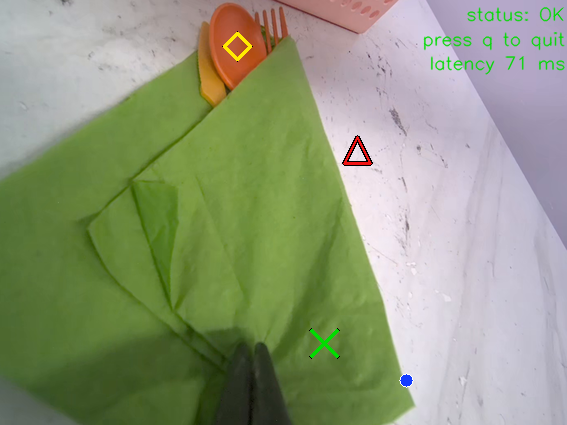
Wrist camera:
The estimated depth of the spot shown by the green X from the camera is 0.11 m.
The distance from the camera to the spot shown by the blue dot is 0.15 m.
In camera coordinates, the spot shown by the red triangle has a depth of 0.21 m.
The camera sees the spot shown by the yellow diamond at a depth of 0.14 m.
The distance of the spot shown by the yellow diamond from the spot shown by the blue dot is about 0.19 m.
